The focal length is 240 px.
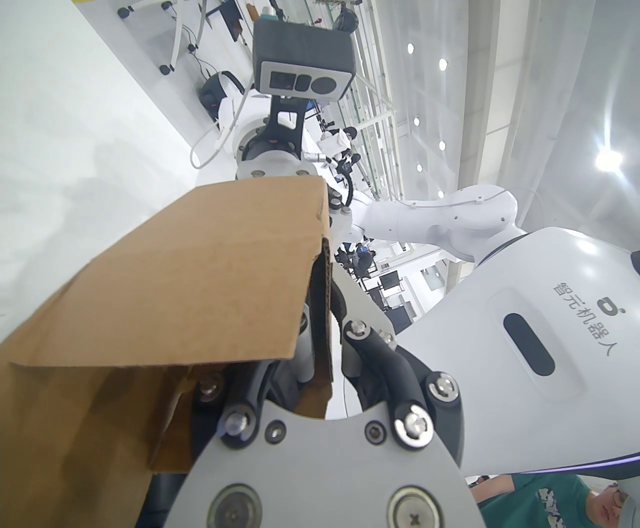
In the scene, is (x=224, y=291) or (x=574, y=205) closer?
(x=224, y=291)

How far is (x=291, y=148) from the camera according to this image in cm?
24.5

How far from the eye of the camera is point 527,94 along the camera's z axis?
3625mm

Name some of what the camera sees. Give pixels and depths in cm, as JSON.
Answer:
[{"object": "carton", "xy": [199, 270], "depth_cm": 8.3}]

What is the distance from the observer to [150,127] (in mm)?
397

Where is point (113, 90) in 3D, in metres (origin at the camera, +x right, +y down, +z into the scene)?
(-0.329, -0.269, 0.340)

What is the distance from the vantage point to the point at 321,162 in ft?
0.942

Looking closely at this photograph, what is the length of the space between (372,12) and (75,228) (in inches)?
243.87

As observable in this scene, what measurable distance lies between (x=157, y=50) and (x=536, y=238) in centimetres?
257.1

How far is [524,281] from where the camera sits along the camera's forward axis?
27.1 cm

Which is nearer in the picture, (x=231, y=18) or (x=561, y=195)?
(x=231, y=18)

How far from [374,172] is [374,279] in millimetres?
2760

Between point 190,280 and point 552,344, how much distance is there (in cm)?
32.1

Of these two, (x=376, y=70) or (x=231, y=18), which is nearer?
(x=231, y=18)

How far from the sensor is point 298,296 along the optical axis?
71 millimetres

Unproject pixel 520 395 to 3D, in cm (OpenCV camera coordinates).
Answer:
(20.4, 13.9, 23.8)

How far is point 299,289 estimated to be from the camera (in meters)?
0.073

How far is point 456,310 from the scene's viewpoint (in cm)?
32.9
